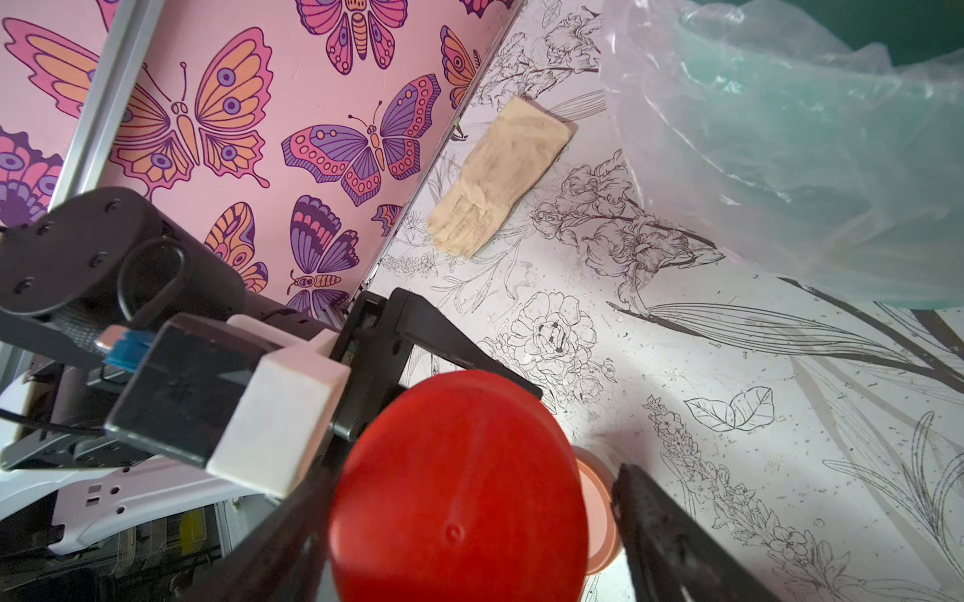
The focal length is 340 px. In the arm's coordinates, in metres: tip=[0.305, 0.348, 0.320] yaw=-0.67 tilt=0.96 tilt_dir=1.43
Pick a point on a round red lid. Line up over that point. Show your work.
Round red lid: at (460, 510)
Going straight down, the gripper lands at: (475, 488)
Offset right in the image ≈ 0.005 m, ignoring height (the point only appears left of the landing spot because of the viewpoint)
Offset up in the image ≈ -0.002 m
Image right, in the arm's axes = (cos(yaw), sin(yaw)) = (cos(-0.67), sin(-0.67)) = (0.784, -0.621)
Image up, in the arm's axes = (-sin(yaw), cos(yaw)) = (0.621, 0.784)
Move = offset right × image right + offset up × image up = 0.005 × (0.784, -0.621) + (-0.002) × (0.621, 0.784) = (0.003, -0.005) m
Target = tip + move = (0.305, 0.348) + (0.003, -0.005) = (0.308, 0.343) m
Length of the move = √(0.003² + (-0.005)²) = 0.006 m
Lined up to begin with (within 0.02 m)? 0.006 < 0.02, so yes
